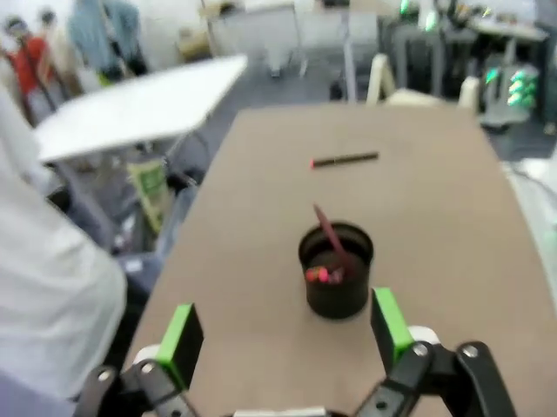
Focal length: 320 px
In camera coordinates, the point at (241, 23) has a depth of 347 cm.
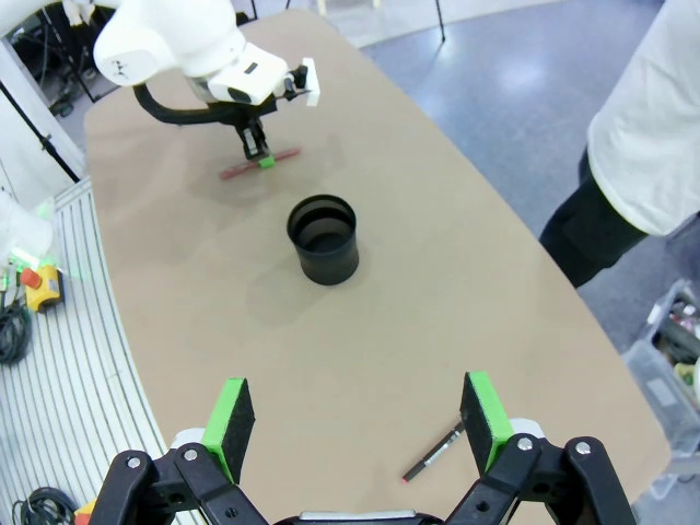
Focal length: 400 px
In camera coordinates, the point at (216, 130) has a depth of 67 cm.
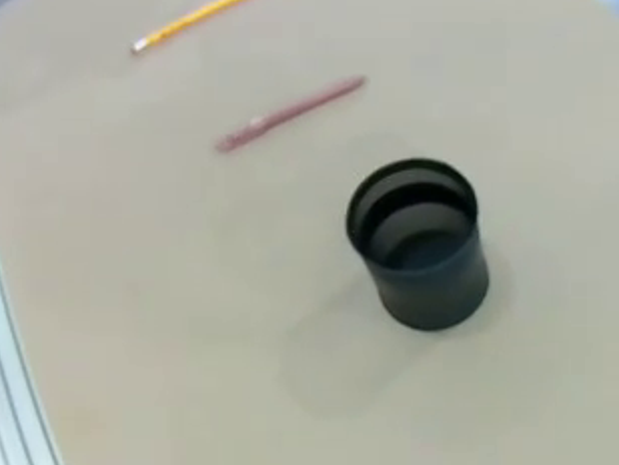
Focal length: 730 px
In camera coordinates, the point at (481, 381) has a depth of 48 cm.
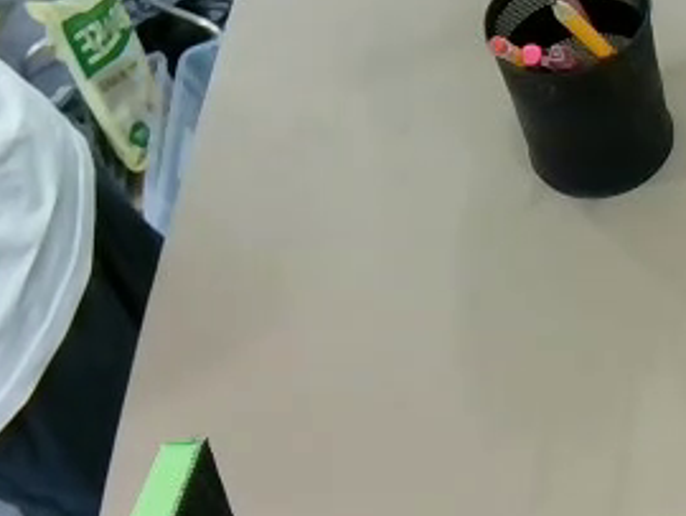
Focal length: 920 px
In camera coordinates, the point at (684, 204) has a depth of 45 cm.
